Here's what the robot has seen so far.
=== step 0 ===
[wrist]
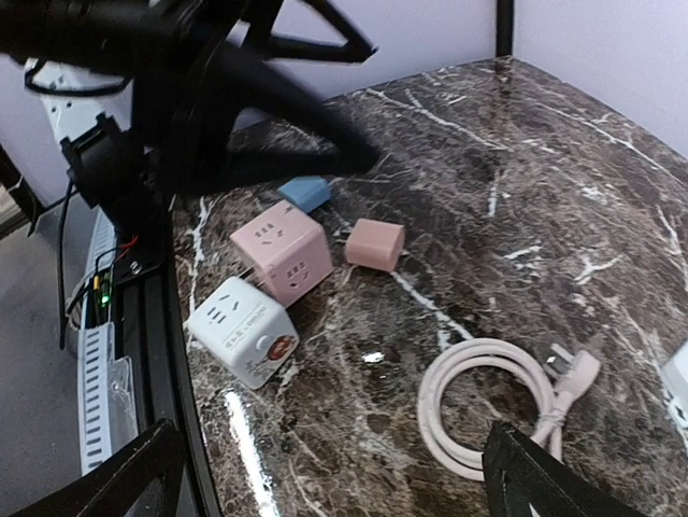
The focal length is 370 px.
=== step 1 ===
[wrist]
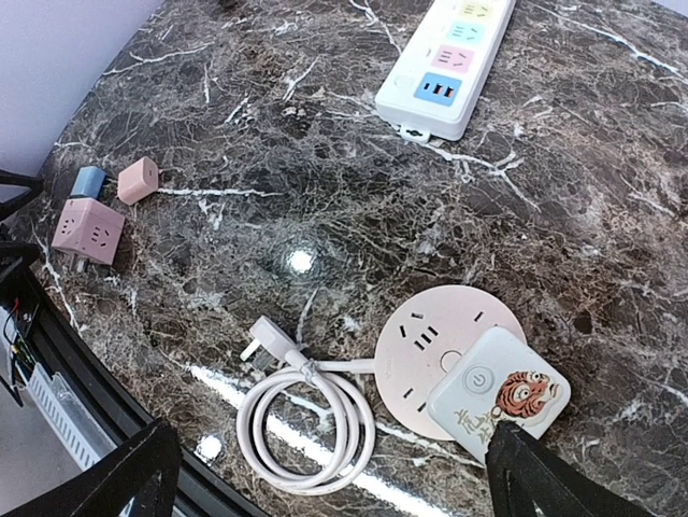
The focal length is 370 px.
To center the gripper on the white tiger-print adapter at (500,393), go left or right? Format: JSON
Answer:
{"answer": "right"}
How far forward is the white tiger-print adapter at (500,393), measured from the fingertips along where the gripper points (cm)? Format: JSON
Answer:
{"answer_cm": 4.8}
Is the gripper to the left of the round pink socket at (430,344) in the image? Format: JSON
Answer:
{"answer": true}
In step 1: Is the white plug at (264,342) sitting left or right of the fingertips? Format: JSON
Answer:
{"answer": "left"}
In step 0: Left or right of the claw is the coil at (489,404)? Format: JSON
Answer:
{"answer": "right"}
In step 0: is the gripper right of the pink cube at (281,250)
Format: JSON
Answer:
{"answer": true}
